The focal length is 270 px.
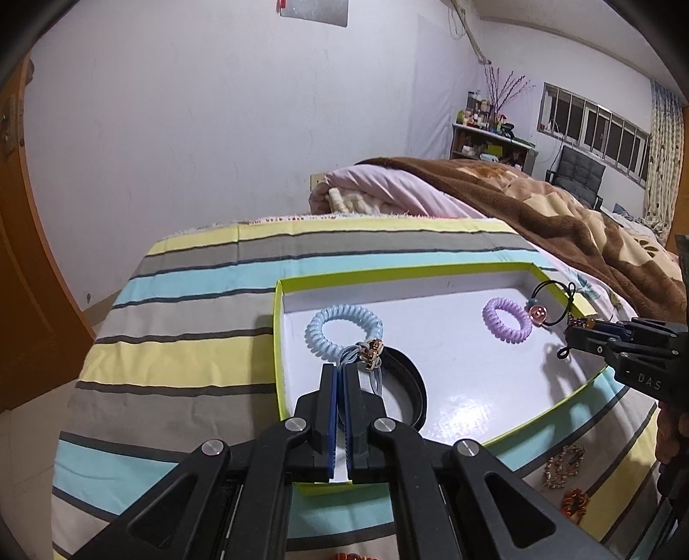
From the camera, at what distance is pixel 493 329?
20.8 cm

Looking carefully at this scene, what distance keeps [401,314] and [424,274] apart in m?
0.043

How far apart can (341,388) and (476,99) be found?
2.862 metres

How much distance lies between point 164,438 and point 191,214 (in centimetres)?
114.0

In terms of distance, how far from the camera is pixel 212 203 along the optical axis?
3.514 feet

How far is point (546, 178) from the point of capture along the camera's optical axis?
5.658 feet

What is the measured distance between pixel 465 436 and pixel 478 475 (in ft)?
0.351

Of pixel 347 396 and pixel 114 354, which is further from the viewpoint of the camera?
pixel 114 354

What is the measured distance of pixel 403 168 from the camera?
2.101ft

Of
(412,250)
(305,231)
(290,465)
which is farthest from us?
(305,231)

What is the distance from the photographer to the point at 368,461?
2.49 inches

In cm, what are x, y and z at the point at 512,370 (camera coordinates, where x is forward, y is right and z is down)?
(17.6, 13.6, 7.0)

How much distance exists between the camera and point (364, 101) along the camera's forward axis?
4.300 feet

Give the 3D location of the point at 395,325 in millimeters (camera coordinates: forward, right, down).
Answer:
(212, 42, 37)

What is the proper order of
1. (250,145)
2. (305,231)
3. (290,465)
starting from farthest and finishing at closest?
(250,145) → (305,231) → (290,465)

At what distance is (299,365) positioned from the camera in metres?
0.177

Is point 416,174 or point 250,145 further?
point 250,145

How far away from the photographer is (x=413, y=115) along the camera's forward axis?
1.617m

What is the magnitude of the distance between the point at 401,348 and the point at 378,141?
5.434 ft

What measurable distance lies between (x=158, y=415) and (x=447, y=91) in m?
2.496

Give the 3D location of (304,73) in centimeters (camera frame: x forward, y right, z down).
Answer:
(100.3, -18.5, -100.4)

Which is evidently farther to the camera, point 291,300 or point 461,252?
point 461,252

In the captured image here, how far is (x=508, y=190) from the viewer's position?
0.721m
